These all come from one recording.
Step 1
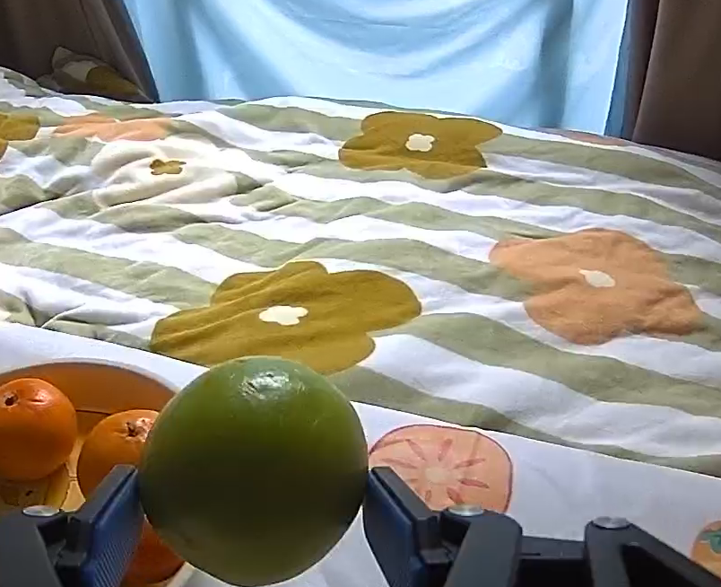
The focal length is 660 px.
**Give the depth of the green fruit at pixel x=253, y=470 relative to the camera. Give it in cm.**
about 12.3 centimetres

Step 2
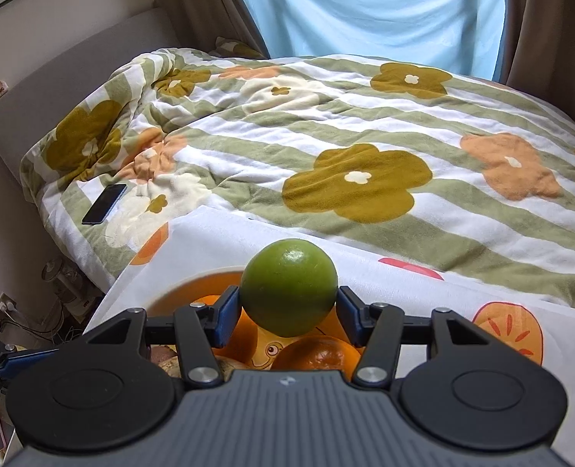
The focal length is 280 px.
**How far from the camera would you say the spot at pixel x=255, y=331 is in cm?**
about 19.7 centimetres

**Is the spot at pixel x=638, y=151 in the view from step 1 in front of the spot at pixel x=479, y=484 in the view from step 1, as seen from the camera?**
no

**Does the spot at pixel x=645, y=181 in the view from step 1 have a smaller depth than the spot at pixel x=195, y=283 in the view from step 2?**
no

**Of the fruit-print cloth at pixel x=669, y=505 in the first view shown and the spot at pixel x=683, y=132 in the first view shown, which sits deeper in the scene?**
the spot at pixel x=683, y=132 in the first view shown

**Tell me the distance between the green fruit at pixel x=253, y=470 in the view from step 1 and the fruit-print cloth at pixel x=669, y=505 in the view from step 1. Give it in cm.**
about 29.6 centimetres

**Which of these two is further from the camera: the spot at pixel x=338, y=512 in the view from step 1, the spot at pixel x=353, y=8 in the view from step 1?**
the spot at pixel x=353, y=8 in the view from step 1

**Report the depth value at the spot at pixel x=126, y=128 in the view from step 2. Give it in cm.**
about 74.3 centimetres

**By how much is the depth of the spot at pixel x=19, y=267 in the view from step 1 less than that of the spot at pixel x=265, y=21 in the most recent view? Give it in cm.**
31.3 centimetres

